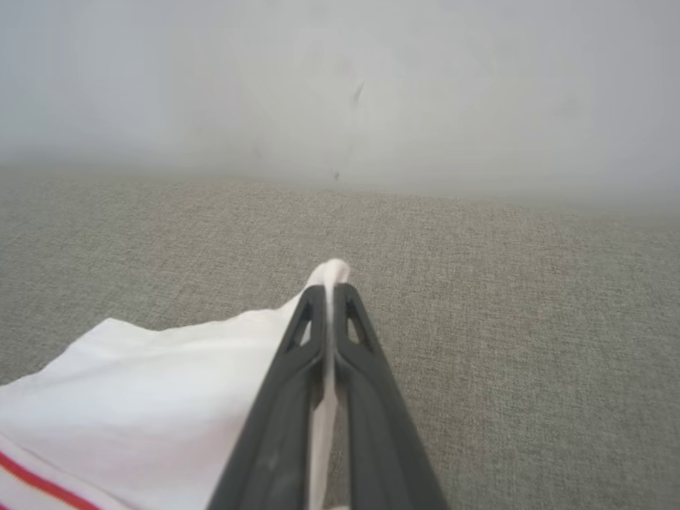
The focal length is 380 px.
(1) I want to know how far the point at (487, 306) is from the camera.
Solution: The camera is 6.3 inches from the point at (487, 306).
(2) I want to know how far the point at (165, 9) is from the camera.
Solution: The camera is 12.3 inches from the point at (165, 9).
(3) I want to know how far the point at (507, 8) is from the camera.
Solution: The camera is 9.8 inches from the point at (507, 8).
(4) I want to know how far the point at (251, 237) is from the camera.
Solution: The camera is 7.9 inches from the point at (251, 237).
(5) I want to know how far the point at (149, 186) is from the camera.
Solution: The camera is 9.7 inches from the point at (149, 186).
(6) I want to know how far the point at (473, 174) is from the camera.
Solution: The camera is 13.5 inches from the point at (473, 174).
